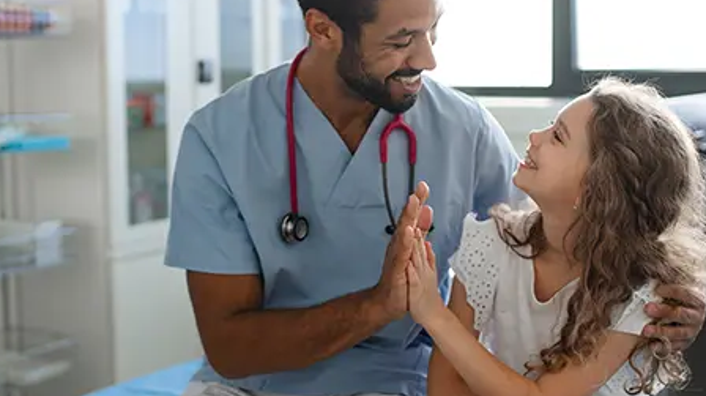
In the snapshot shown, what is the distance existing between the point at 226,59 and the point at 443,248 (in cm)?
198

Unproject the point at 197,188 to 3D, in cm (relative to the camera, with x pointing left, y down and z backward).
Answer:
(24, -1, -163)

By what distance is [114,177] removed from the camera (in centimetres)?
307

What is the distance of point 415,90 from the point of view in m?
1.58

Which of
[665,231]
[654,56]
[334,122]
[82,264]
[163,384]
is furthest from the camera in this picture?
[654,56]

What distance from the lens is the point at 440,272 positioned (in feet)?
5.49

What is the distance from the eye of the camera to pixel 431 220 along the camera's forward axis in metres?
1.50

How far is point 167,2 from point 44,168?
62 centimetres

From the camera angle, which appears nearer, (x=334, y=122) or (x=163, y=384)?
(x=334, y=122)

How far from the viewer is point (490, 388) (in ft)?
4.46

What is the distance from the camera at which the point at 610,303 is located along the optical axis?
139 cm

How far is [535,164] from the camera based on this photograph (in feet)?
4.73

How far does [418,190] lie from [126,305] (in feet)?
6.18

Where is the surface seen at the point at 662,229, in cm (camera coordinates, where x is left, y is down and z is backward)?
(-41, 4, -142)

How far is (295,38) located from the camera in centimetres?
386

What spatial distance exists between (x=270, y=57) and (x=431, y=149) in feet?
6.76

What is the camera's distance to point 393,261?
1403 mm

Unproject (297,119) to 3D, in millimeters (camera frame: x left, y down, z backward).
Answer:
(88, -124, -1664)

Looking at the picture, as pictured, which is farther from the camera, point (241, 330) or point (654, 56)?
point (654, 56)

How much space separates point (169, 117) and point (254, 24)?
0.52m

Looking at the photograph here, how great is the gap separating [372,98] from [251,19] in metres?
2.07

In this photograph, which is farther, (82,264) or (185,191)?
(82,264)

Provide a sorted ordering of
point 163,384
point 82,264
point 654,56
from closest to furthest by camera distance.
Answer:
1. point 163,384
2. point 82,264
3. point 654,56
